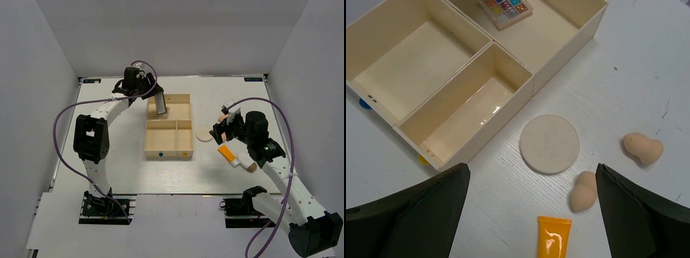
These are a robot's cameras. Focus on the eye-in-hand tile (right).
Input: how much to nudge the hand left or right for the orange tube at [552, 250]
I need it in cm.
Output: right: 2.0
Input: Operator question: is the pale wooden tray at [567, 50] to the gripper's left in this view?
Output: no
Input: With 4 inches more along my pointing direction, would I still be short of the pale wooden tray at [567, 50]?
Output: yes
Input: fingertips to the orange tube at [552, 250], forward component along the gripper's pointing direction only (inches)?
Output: 0.3
